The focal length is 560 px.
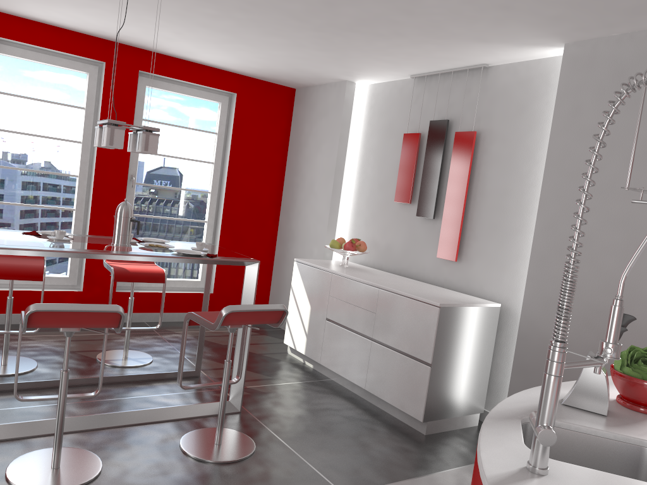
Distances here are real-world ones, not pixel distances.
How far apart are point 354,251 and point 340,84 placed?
1.78 metres

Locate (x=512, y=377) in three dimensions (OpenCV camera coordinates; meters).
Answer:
(1.23, 0.88, 3.64)

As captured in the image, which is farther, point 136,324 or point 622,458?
point 136,324

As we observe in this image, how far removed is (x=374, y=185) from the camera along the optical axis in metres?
5.26

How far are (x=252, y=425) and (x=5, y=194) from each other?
3114 mm

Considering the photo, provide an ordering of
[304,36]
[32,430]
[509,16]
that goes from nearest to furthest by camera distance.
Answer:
1. [32,430]
2. [509,16]
3. [304,36]

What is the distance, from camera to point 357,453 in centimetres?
327

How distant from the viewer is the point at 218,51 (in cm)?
491

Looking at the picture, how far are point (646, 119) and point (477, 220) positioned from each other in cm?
141

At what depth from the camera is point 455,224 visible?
4333 millimetres

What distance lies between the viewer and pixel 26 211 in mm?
4967

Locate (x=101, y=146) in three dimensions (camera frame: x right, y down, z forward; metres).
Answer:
(-1.29, -0.56, 3.27)

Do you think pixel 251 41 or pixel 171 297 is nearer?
pixel 251 41

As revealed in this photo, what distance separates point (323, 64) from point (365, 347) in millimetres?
2451

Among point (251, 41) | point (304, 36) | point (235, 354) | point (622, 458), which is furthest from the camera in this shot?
point (251, 41)

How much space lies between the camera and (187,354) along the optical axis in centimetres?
471

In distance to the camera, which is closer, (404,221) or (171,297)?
(404,221)

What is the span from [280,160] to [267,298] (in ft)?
5.10

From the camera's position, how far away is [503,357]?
3964 mm

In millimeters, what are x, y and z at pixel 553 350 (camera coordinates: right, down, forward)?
(525, 247, 1276)

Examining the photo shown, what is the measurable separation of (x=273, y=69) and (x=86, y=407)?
3.41 m

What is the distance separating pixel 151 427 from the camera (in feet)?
10.7

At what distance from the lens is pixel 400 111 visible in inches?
198
